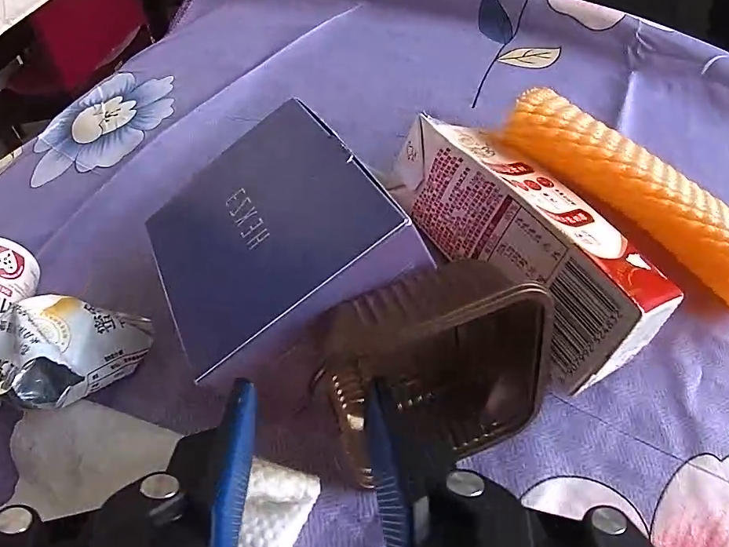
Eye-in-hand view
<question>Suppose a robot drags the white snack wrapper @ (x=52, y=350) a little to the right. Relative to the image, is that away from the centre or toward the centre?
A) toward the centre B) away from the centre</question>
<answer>A</answer>
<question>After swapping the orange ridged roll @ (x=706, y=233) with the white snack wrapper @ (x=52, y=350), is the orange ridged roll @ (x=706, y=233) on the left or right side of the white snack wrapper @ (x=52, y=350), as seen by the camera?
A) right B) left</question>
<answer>B</answer>
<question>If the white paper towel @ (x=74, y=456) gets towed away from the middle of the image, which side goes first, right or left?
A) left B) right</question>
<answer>A</answer>
